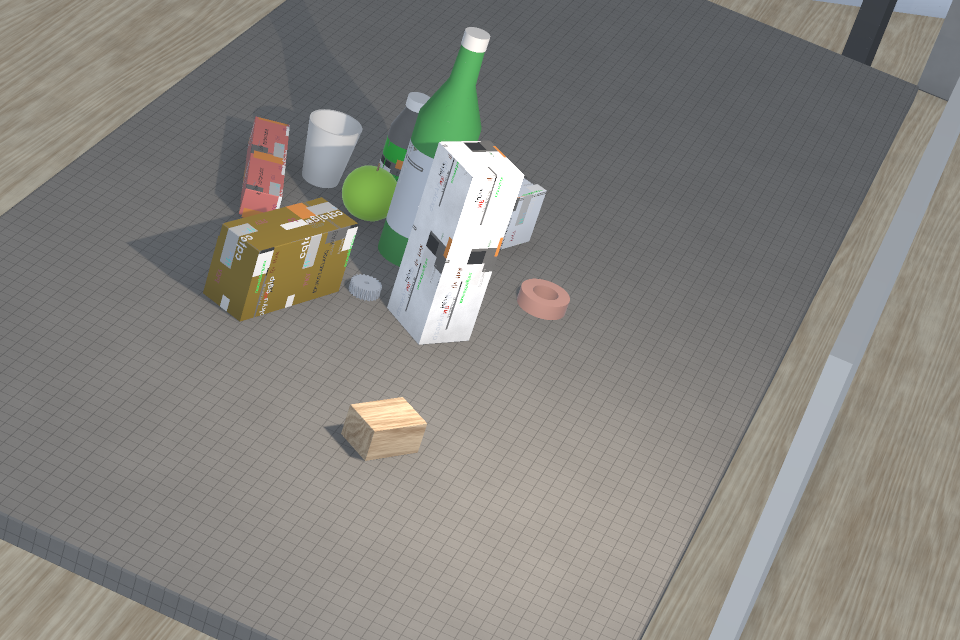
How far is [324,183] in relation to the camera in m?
3.05

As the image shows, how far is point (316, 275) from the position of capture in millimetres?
2793

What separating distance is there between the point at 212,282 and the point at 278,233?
0.09m

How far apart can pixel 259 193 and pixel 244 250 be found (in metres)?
0.23

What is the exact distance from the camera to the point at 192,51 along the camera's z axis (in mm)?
4670

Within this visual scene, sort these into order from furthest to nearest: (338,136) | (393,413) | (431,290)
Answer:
(338,136), (431,290), (393,413)

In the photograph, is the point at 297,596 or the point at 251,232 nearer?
the point at 297,596

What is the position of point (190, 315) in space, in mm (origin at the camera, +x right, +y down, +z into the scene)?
(-319, -5, 2711)

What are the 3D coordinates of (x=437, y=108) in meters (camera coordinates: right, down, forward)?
(-0.049, -0.245, 2.849)

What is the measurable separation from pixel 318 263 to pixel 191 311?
160mm

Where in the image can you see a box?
[280, 258]

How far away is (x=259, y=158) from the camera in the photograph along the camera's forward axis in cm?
298.3

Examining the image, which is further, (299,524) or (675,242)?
(675,242)

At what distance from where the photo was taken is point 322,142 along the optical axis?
3012 millimetres

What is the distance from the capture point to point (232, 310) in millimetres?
2732

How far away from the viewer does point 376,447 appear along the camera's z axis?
2565 mm

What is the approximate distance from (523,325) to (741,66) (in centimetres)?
101.5

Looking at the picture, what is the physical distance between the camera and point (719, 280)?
3145 millimetres
